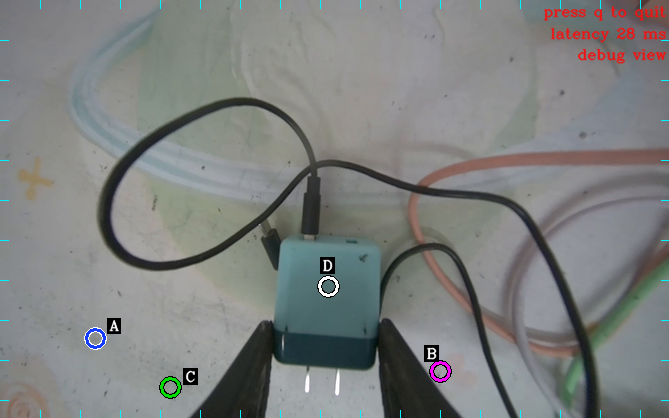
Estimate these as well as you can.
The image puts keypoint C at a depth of thirteen centimetres.
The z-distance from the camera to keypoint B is eleven centimetres.
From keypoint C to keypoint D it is twelve centimetres.
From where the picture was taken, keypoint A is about thirteen centimetres away.
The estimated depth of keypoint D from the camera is nine centimetres.
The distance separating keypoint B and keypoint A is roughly nineteen centimetres.
